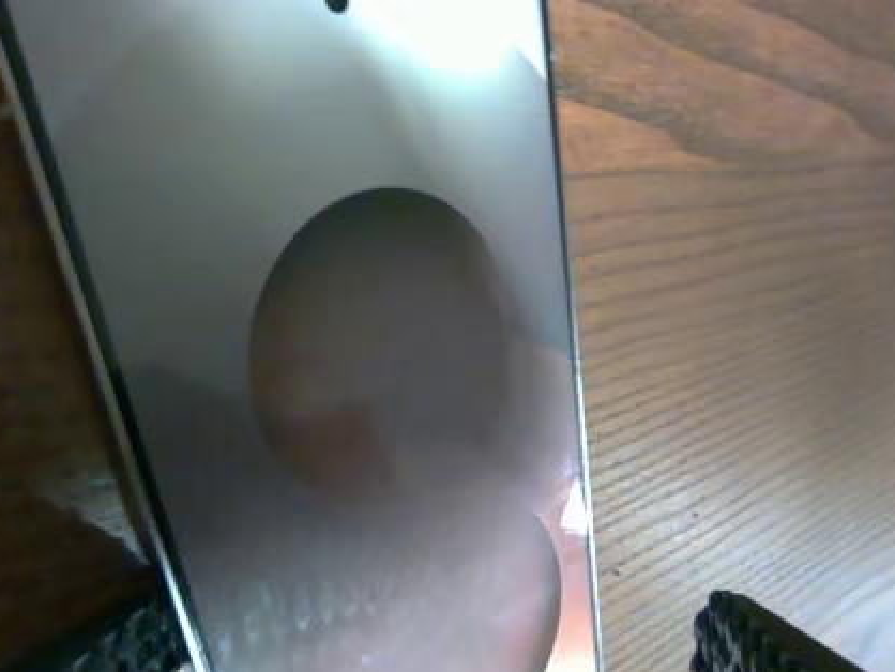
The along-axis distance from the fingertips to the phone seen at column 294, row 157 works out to 0.9 inches.
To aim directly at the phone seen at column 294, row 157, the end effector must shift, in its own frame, up.
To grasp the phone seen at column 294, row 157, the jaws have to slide left.
